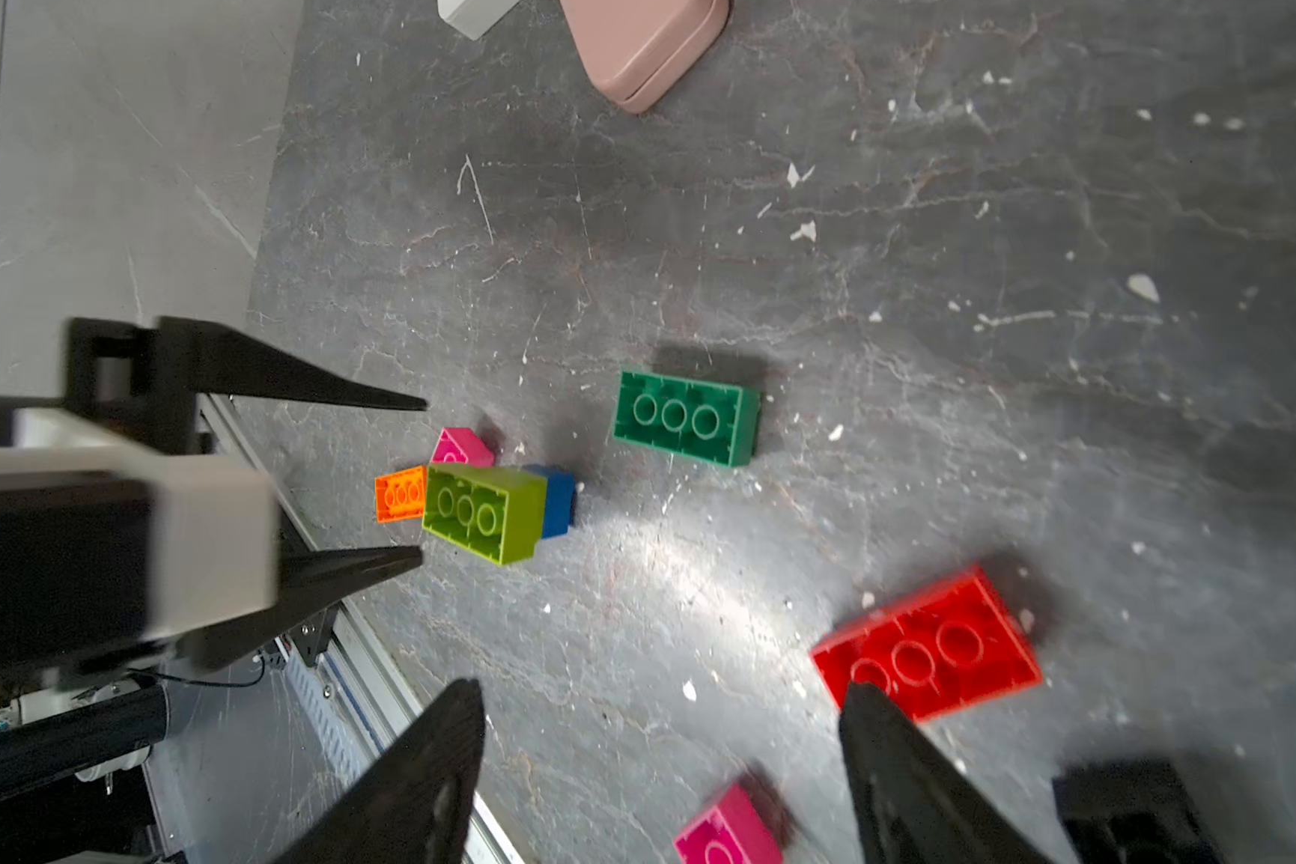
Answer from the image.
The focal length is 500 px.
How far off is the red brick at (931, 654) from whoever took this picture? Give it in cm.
17.3 cm or so.
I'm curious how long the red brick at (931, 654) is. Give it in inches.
About 2.7 in.
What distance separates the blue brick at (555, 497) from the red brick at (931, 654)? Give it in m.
Best guess: 0.185 m.
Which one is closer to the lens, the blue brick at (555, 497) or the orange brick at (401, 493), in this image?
The blue brick.
